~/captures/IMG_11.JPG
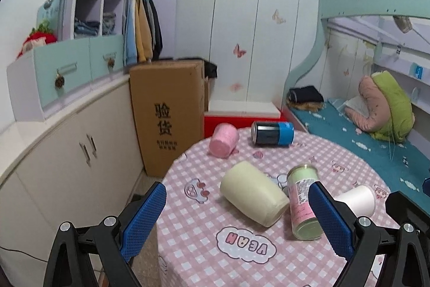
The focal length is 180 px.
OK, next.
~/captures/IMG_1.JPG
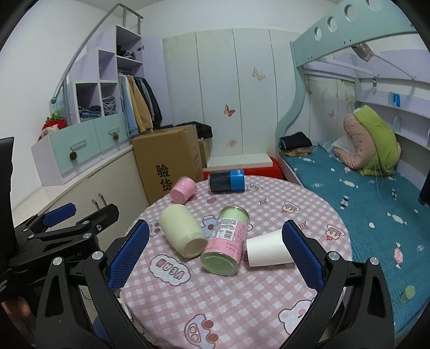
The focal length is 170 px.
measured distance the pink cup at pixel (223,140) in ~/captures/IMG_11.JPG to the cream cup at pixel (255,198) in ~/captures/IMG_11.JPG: 19 cm.
